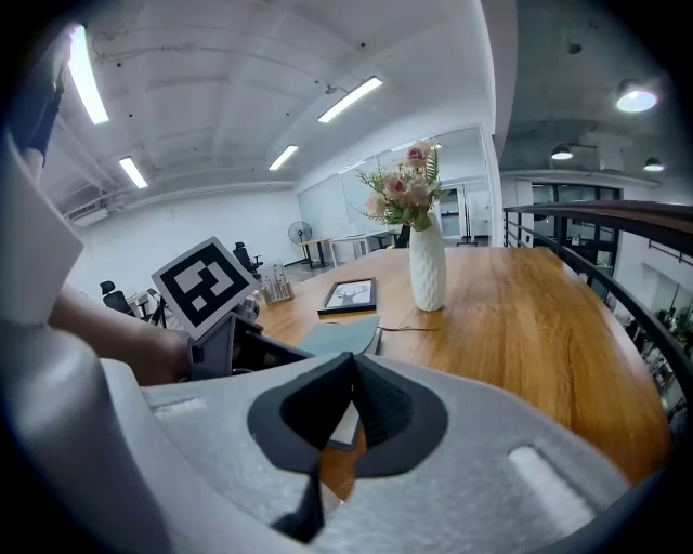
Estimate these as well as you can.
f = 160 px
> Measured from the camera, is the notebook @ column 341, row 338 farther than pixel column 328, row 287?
no
